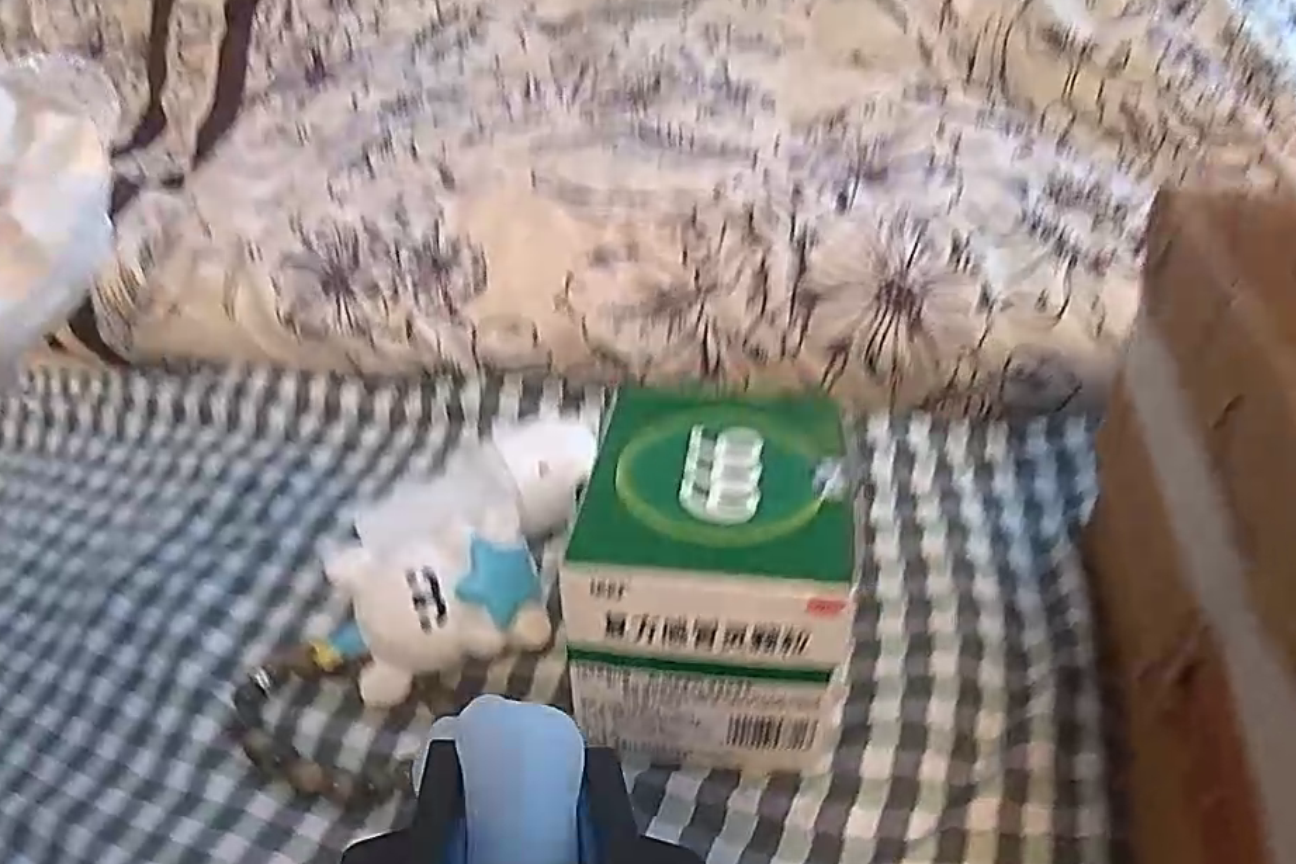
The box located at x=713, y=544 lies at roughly 22 centimeters from the camera.
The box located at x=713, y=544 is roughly 7 centimeters across.
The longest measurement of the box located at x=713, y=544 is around 11 centimeters.
